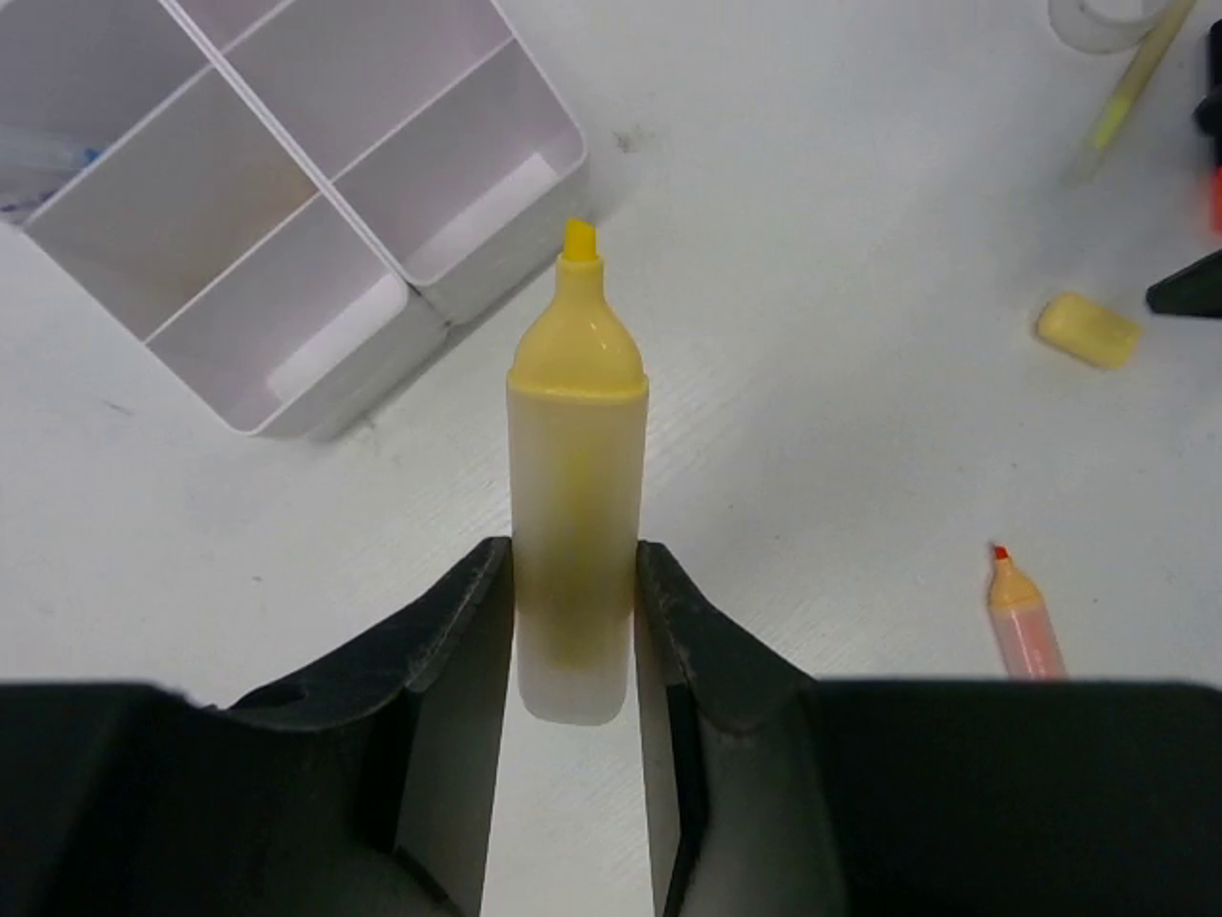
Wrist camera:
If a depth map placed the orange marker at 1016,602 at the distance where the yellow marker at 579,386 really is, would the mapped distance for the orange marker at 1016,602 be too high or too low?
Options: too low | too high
too low
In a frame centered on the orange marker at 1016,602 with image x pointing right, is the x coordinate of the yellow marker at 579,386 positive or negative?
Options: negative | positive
negative
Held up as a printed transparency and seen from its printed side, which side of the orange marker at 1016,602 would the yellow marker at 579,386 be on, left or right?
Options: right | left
left
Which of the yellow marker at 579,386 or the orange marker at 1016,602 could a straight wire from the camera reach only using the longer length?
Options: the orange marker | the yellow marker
the orange marker
